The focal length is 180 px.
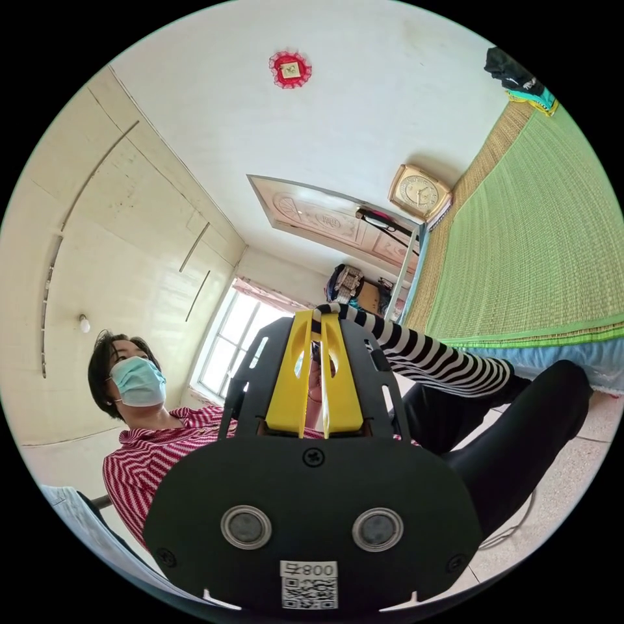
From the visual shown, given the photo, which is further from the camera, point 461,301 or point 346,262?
point 346,262

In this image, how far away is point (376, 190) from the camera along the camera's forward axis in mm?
981

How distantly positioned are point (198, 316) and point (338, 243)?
2461mm

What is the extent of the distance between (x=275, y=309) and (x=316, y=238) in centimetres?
147.7

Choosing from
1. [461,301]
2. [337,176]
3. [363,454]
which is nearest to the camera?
[363,454]

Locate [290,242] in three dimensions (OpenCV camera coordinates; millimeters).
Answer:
(-288, -1042, 2355)

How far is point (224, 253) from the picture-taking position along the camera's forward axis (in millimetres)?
2663

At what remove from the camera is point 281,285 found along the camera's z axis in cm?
296.2

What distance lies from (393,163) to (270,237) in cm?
206.8

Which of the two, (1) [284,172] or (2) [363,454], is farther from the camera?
(1) [284,172]

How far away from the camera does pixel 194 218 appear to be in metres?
1.82

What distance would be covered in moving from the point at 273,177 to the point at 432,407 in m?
1.76

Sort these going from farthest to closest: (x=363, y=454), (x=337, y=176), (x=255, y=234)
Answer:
(x=255, y=234)
(x=337, y=176)
(x=363, y=454)

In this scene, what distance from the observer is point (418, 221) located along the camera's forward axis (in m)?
0.97

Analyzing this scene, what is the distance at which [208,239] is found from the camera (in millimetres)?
2222

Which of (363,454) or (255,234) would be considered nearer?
(363,454)

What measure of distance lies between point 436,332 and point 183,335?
318.4cm

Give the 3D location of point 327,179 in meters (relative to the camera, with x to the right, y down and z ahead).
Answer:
(0.114, -0.989, 1.073)

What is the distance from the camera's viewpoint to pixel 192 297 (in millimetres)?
2410

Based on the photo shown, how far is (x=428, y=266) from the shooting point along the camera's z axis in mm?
805

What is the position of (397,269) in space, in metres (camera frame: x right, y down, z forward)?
(0.960, -0.551, 1.872)

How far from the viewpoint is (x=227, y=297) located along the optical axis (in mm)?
3116

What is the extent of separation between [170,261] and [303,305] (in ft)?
6.52
